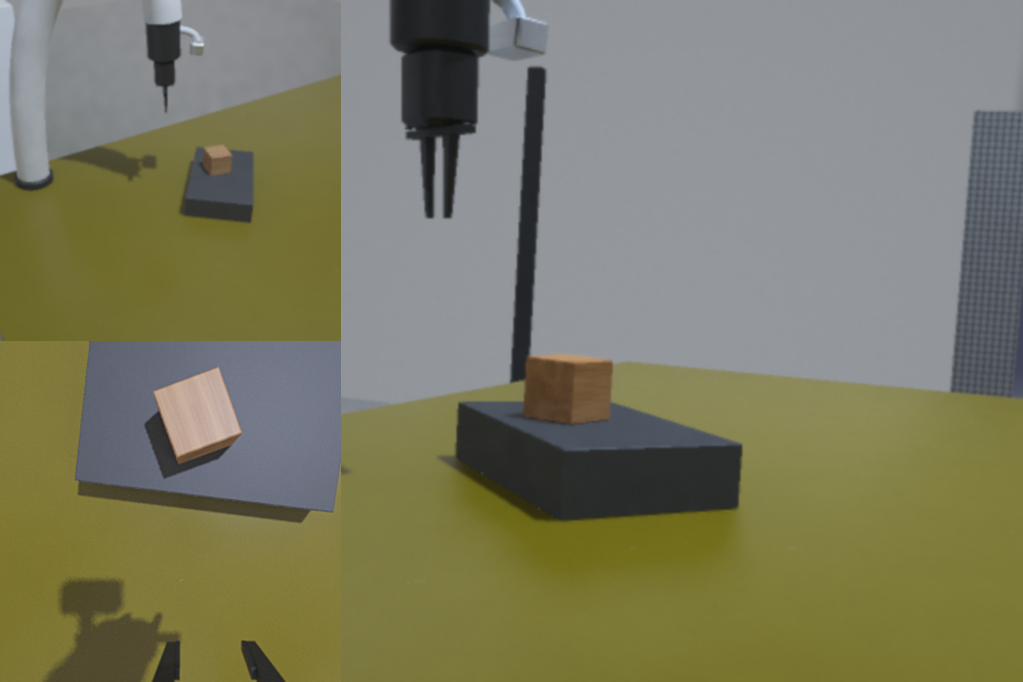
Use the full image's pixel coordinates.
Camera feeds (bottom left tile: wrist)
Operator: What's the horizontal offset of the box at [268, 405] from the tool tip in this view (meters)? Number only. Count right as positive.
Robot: +0.061
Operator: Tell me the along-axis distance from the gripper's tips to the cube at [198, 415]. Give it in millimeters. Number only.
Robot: 106
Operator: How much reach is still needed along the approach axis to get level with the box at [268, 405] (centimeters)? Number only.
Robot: 15.6
